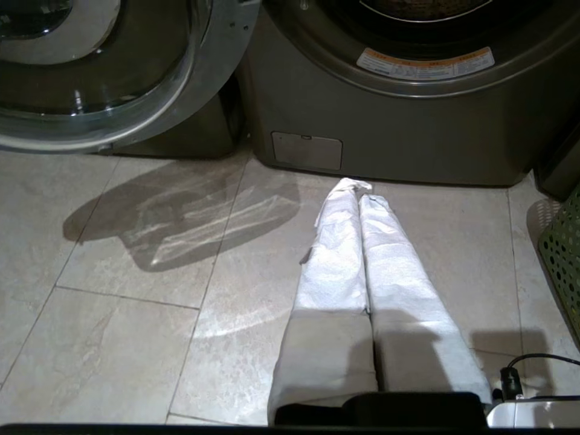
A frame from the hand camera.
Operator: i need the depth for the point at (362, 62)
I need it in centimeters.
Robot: The depth is 70.3 centimetres.
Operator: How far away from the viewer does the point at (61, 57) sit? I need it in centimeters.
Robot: I'd estimate 75.9 centimetres.
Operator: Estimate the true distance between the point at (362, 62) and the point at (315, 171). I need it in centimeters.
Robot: My estimate is 31.7 centimetres.
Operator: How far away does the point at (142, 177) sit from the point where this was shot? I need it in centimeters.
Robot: It's about 101.1 centimetres away.
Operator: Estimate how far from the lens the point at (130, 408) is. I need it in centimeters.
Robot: It's 74.3 centimetres away.
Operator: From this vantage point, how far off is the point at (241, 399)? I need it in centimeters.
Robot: 73.4 centimetres.
